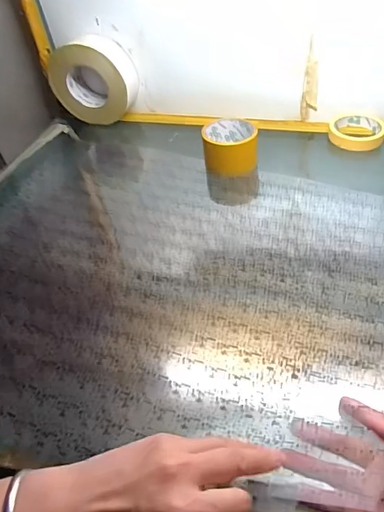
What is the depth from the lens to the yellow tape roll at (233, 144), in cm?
66.4
